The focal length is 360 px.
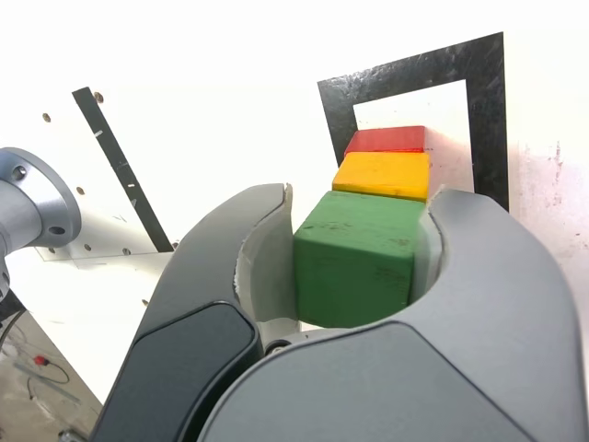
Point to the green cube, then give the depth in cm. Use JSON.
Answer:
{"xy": [354, 259], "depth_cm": 11.0}

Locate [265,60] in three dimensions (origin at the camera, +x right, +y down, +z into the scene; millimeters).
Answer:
(-16, -97, 216)

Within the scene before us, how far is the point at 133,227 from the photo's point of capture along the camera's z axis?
13.00 inches

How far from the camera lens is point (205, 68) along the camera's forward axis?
9.09 inches

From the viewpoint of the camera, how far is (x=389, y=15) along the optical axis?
18.5 cm

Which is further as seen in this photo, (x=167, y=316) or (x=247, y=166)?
(x=247, y=166)

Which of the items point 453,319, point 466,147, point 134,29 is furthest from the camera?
point 134,29

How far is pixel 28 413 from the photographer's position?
114.92 inches

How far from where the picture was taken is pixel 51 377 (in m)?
2.401

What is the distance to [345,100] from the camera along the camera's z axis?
0.213 m

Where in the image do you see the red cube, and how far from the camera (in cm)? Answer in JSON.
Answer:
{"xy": [386, 140], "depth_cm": 19.6}

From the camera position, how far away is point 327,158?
23.6 centimetres

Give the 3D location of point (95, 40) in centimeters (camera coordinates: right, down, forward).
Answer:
(-13.6, -12.5, 24.6)

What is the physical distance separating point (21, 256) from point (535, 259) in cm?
50.6

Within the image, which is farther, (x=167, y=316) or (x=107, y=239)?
(x=107, y=239)

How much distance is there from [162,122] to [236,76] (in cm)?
7.2

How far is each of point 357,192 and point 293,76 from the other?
10.2cm

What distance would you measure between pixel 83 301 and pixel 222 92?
332mm

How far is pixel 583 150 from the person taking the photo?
18.8 centimetres

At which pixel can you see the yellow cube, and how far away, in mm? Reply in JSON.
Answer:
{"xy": [382, 176], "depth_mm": 156}
